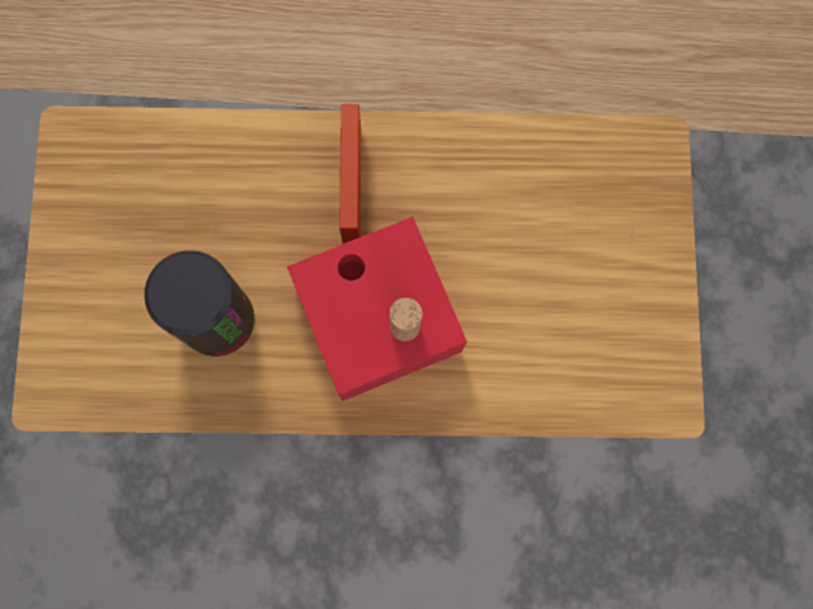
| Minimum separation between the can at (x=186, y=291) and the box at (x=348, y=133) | 9.6 cm |
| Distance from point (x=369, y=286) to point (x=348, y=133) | 13.6 cm |
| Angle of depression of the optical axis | 79 deg |
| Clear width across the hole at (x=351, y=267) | 2.3 cm |
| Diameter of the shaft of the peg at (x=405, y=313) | 2.4 cm |
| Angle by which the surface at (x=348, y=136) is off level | 1 deg |
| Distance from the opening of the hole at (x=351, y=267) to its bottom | 2.4 cm |
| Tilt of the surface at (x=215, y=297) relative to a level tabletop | 0 deg |
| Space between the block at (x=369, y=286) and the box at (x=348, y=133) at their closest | 0.9 cm |
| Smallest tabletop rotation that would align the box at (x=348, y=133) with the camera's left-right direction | 90 deg |
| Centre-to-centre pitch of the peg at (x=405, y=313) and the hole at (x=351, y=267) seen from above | 6.6 cm |
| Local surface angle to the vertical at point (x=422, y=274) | 90 deg |
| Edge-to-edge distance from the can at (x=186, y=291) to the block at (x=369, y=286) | 4.2 cm |
